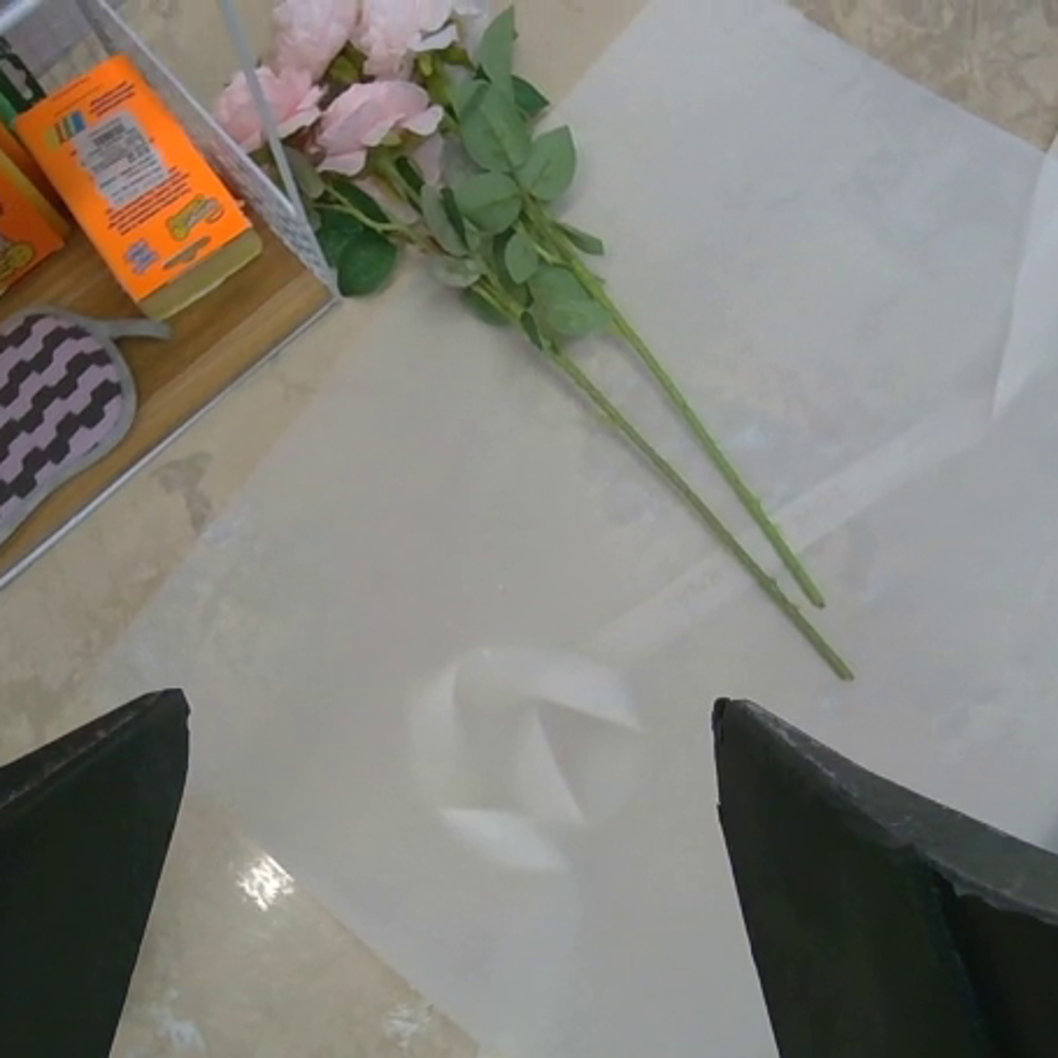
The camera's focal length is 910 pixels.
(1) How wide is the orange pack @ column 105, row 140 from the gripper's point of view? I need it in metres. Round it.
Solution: 0.07 m
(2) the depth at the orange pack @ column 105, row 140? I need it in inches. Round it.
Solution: 18 in
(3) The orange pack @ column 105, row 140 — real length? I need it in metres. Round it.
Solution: 0.13 m
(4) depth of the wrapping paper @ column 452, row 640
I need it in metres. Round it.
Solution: 0.47 m
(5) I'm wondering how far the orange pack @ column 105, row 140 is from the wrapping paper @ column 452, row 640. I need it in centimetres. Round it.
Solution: 31 cm
